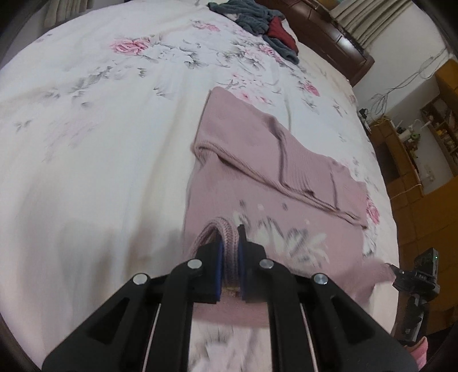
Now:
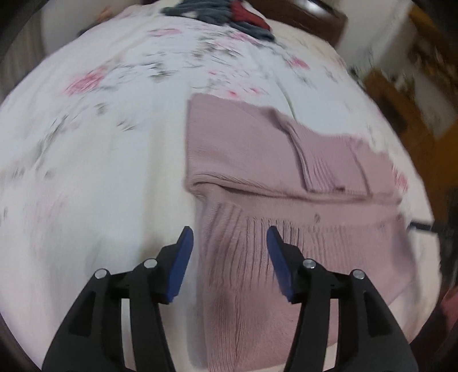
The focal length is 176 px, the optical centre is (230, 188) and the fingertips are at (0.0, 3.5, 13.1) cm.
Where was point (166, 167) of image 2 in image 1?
[182, 130]
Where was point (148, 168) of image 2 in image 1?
[169, 126]
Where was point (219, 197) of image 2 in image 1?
[214, 163]
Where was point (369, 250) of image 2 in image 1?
[326, 252]
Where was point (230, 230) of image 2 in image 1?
[215, 189]
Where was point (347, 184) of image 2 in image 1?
[317, 192]
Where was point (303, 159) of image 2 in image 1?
[285, 161]
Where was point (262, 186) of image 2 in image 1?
[247, 166]
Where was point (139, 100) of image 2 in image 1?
[173, 77]
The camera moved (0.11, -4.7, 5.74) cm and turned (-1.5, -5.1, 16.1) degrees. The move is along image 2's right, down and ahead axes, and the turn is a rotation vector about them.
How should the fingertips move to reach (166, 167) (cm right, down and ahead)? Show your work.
Same point in image 1: (182, 130)
Lens distortion: too large to triangulate
Estimated depth ≈ 18.4 cm
Right of the camera ≈ -7.0 cm
Down from the camera ≈ -2.3 cm
From the fingertips = (right, down, depth) - fingertips = (-7.0, -2.3, 18.4) - (0.0, 3.5, 13.1) = (-7.0, -5.8, 5.3) cm
Between the fingers? no
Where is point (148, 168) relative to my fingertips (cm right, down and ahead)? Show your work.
Same point in image 1: (169, 126)
Lens distortion: too large to triangulate
Estimated depth ≈ 17.5 cm
Right of the camera ≈ -8.8 cm
Down from the camera ≈ -2.2 cm
From the fingertips = (right, down, depth) - fingertips = (-8.8, -2.2, 17.5) - (0.0, 3.5, 13.1) = (-8.8, -5.7, 4.4) cm
Between the fingers? no
